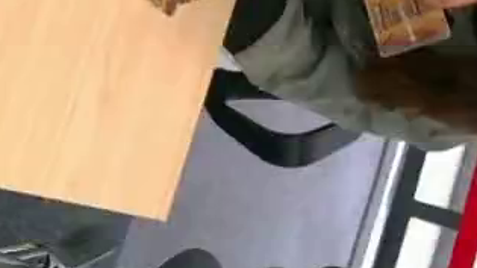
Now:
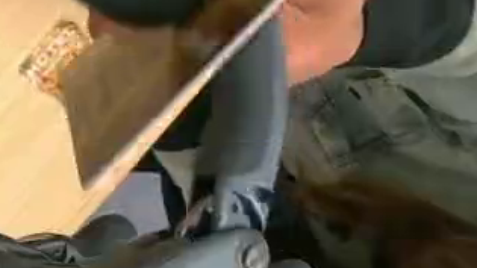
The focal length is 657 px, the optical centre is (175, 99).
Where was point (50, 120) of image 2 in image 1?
[149, 21]
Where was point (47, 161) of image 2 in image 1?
[155, 61]
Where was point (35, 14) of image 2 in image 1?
out of view
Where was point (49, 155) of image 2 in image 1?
[155, 55]
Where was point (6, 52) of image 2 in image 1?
out of view
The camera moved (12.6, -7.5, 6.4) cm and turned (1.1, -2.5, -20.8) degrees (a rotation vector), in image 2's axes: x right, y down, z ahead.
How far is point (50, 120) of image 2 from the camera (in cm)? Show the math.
In image 1: (149, 21)
Lens distortion: small
Corrected for the turn = (149, 21) rotated by (-1.1, 2.5, 20.8) degrees = (204, 34)
Disparity in x = 204 − 50 = 154 px
Pixels from centre = 204 − 175 = 29 px
Depth = (focal length × move right − pixels from centre × move ahead) ÷ disparity = (657 × 12.6 − 29 × 6.4) ÷ 154 = (8278.2 − 185.6) ÷ 154 = 8092.6 ÷ 154 = 52.5 cm
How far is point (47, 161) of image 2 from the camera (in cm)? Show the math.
In image 1: (155, 61)
Lens distortion: small
Corrected for the turn = (155, 61) rotated by (-1.1, 2.5, 20.8) degrees = (196, 74)
Disparity in x = 196 − 47 = 149 px
Pixels from centre = 196 − 175 = 21 px
Depth = (focal length × move right − pixels from centre × move ahead) ÷ disparity = (657 × 12.6 − 21 × 6.4) ÷ 149 = (8278.2 − 134.4) ÷ 149 = 8143.8 ÷ 149 = 54.7 cm
